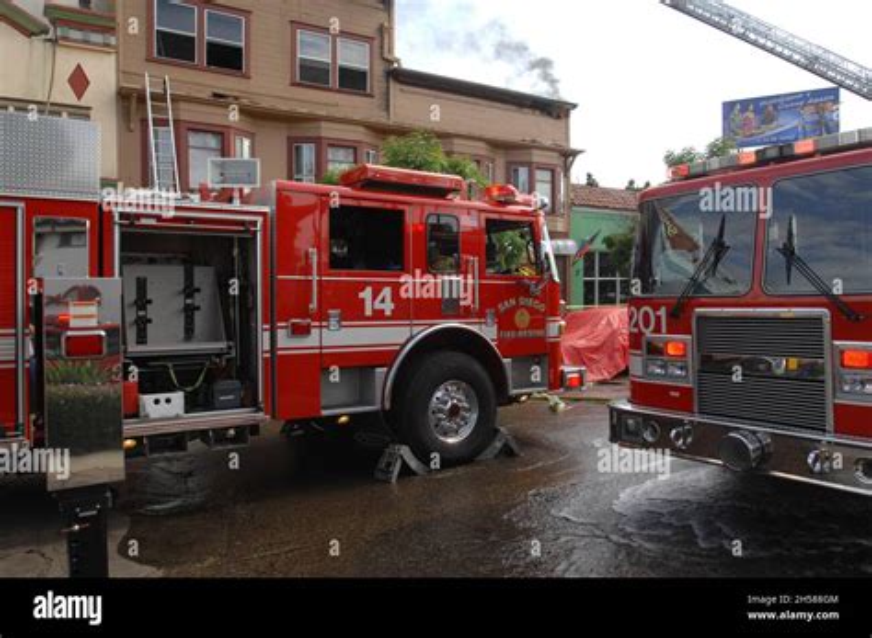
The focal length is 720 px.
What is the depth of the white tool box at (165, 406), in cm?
538.3
